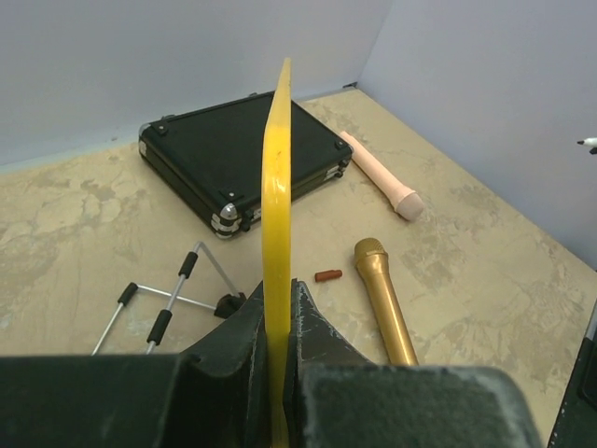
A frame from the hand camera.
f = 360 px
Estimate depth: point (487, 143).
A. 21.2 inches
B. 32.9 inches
B
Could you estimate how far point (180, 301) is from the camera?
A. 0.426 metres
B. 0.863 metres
A
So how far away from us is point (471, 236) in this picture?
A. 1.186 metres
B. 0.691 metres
B
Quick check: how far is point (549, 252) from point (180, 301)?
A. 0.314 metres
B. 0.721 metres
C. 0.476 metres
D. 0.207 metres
B
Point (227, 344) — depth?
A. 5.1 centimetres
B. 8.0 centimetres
B
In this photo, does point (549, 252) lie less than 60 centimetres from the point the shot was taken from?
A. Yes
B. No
B
